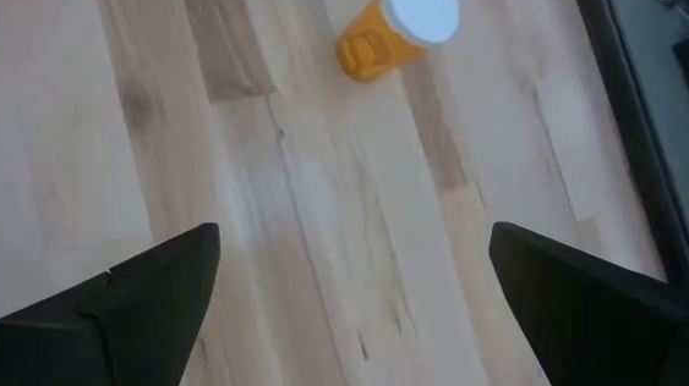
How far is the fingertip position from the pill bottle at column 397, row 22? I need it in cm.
approx. 12.9 cm
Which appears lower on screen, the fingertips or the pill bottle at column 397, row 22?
the fingertips
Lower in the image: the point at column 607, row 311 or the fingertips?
the point at column 607, row 311
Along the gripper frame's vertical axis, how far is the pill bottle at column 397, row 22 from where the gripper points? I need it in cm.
5.5 cm up
